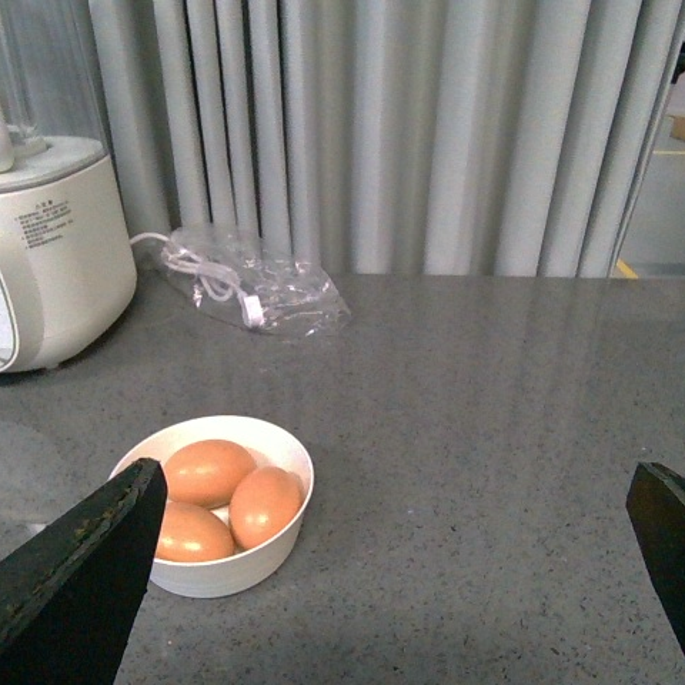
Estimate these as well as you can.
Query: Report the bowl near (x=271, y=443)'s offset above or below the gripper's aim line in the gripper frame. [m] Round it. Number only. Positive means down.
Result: 0.17
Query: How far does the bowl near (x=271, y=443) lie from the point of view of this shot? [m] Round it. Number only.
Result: 0.38
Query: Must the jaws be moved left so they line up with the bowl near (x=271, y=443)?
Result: yes
